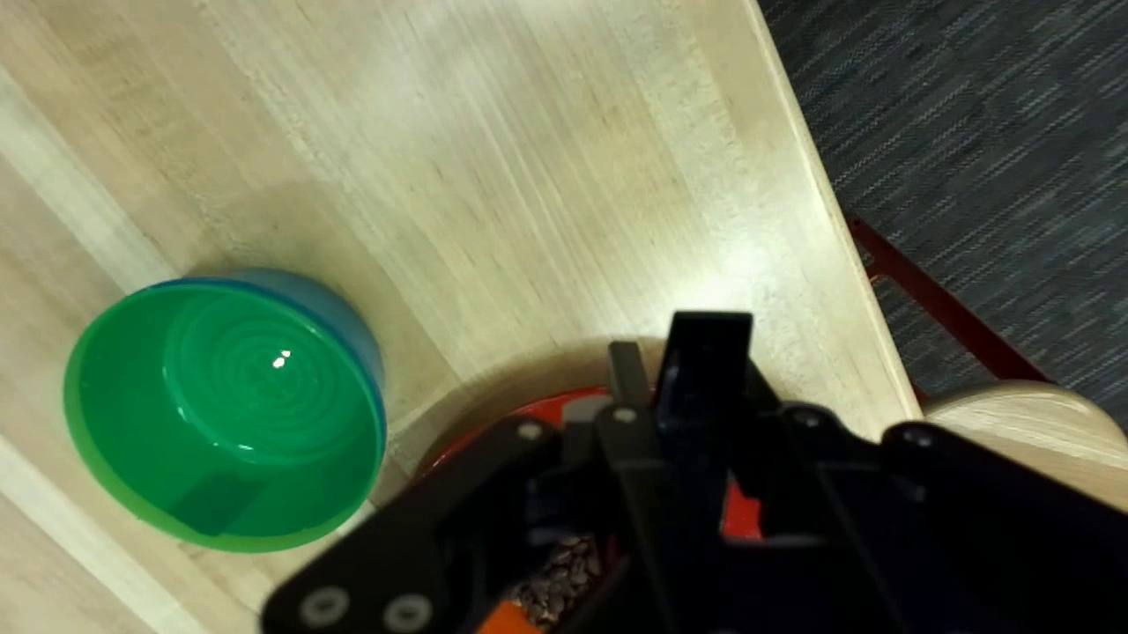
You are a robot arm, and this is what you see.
Would you mind estimating how wide the green bowl is?
Answer:
4.8 inches
How far does the green bowl lie from the point of view of this shot?
Answer:
11.5 inches
